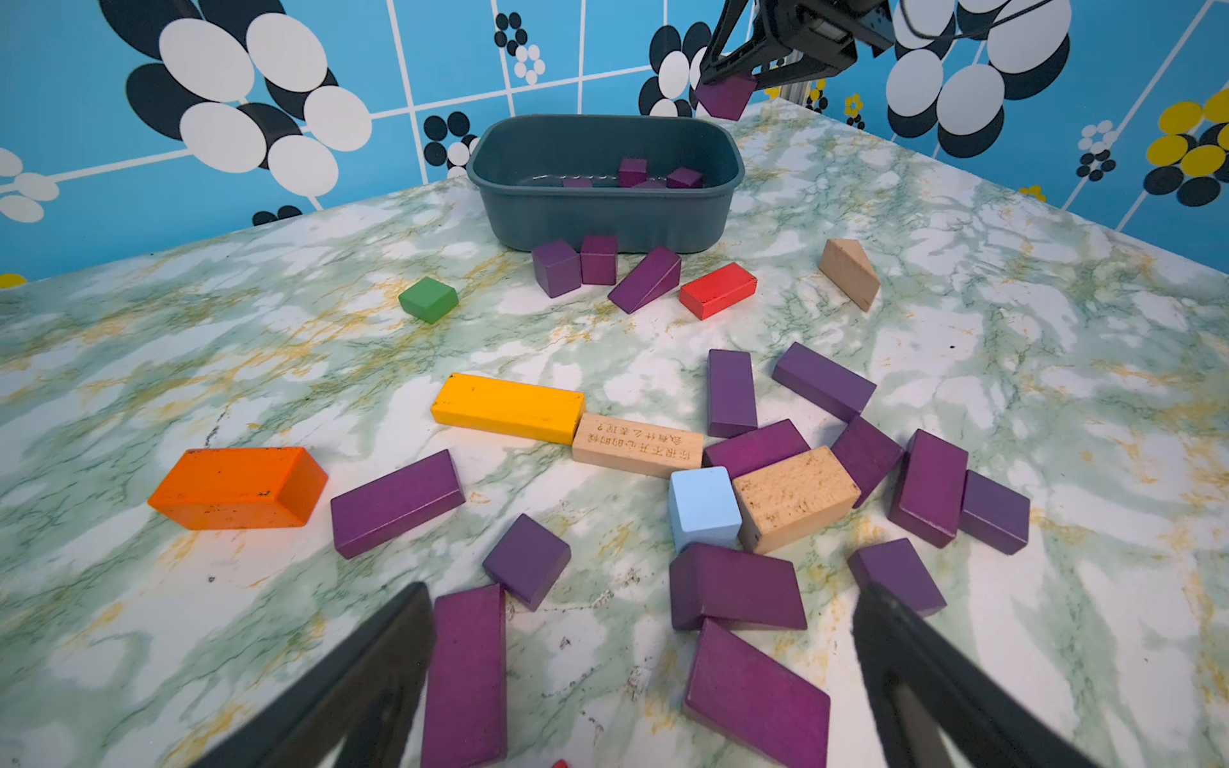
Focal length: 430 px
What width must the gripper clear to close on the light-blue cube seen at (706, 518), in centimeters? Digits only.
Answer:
3.3
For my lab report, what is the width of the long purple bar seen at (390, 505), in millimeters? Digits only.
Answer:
31
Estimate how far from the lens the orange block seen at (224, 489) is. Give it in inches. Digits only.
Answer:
8.2
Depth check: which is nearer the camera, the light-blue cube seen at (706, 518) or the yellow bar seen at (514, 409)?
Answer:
light-blue cube
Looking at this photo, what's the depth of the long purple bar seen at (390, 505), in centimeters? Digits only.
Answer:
22.2
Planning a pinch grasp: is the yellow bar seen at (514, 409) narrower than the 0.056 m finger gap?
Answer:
yep
